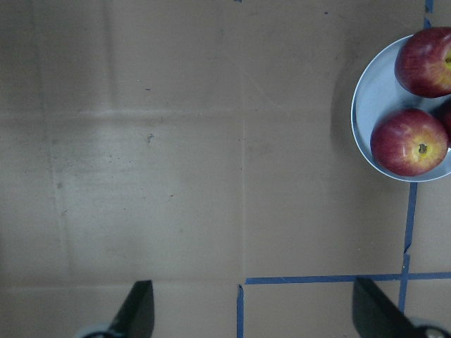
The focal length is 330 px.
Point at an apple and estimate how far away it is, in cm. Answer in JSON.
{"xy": [409, 142], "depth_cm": 36.4}
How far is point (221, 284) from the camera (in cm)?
47.1
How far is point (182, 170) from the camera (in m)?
0.438
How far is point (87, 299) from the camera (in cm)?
47.1
